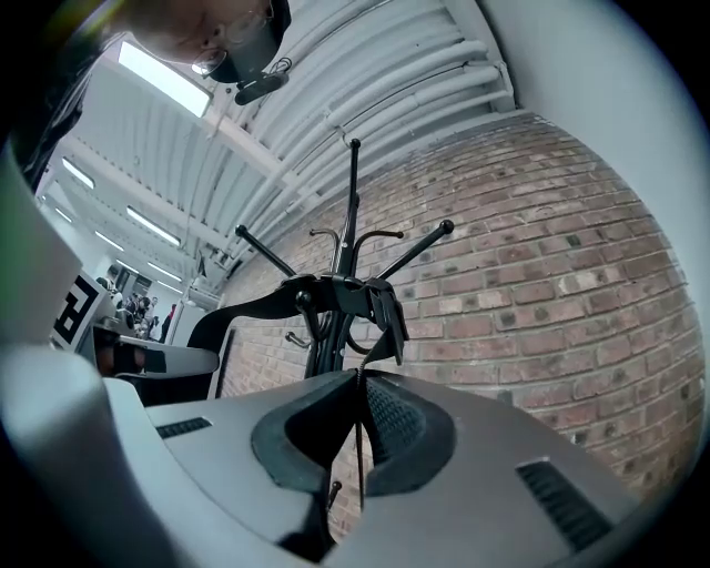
What's the distance from my viewpoint to the spot at (236,363)?
Options: 204.1 centimeters | 113.5 centimeters
113.5 centimeters
What's the distance from my viewpoint to the spot at (272,241)?
Options: 261.9 centimeters | 130.4 centimeters | 184.8 centimeters | 92.0 centimeters
184.8 centimeters
What's the distance from my viewpoint to the spot at (479,252)?
Options: 41.8 centimeters | 22.1 centimeters | 11.7 centimeters
41.8 centimeters
What's the distance from my viewpoint to the spot at (460,291)?
Options: 9.5 centimeters | 19.8 centimeters | 41.2 centimeters
41.2 centimeters
What's the distance from my viewpoint to the spot at (482,373)?
Options: 13.3 centimeters | 20.1 centimeters | 30.3 centimeters
30.3 centimeters
What's the distance from my viewpoint to the spot at (246,351)?
Options: 108.5 centimeters | 55.0 centimeters | 27.9 centimeters
108.5 centimeters
